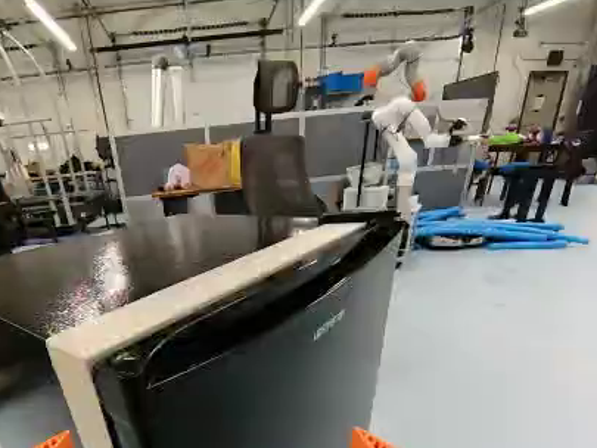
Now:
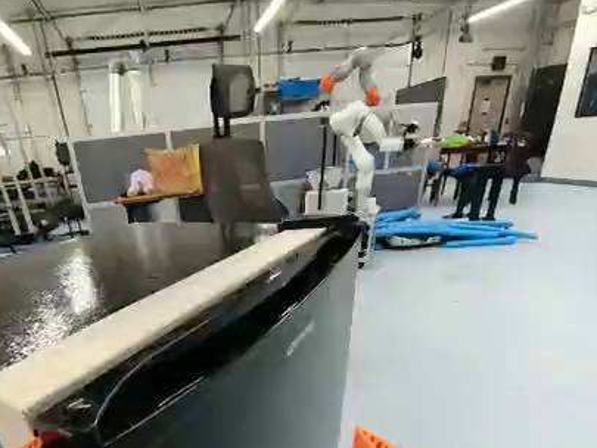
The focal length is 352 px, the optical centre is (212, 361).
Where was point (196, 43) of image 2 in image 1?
[238, 37]
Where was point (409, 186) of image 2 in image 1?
[453, 184]
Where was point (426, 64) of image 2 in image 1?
[477, 58]
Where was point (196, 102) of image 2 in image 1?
[237, 97]
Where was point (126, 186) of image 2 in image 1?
[163, 180]
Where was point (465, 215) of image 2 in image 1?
[511, 216]
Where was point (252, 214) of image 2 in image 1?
[290, 209]
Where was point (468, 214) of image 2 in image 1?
[515, 215]
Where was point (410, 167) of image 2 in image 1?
[455, 164]
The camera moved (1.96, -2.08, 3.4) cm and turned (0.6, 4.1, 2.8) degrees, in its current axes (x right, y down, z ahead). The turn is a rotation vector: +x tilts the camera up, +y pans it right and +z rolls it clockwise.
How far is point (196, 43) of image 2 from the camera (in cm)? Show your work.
Match in image 1: (238, 37)
Lens distortion: small
Without the rotation = (238, 37) rotated by (-0.6, -4.1, -2.8) degrees = (197, 44)
Disparity in x = 197 - 196 = 1 px, too small to triangulate
Depth by eye: about 622.3 cm
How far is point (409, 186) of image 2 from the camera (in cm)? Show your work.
Match in image 1: (453, 184)
Lens distortion: small
Without the rotation = (453, 184) rotated by (-0.6, -4.1, -2.8) degrees = (408, 186)
Disparity in x = 408 - 409 = -1 px, too small to triangulate
Depth by eye: about 355.2 cm
